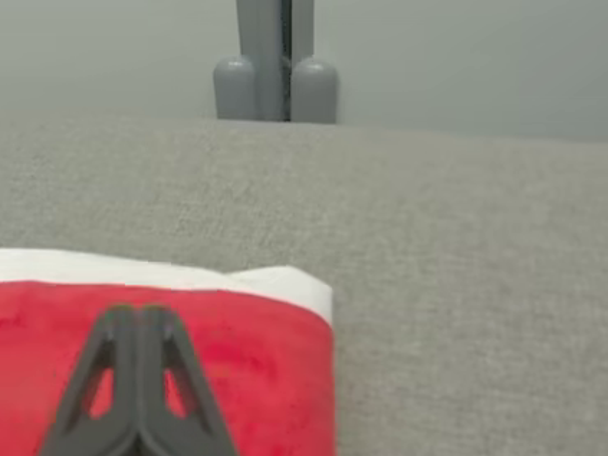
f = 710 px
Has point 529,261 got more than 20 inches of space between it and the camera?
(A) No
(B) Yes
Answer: (A)
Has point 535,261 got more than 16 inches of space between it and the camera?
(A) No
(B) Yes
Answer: (A)
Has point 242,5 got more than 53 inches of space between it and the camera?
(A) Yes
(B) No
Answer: (B)
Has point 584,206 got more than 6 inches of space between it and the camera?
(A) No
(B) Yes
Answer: (B)
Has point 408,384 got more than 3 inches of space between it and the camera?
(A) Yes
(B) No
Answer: (A)
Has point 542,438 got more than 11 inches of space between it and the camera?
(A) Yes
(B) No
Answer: (B)
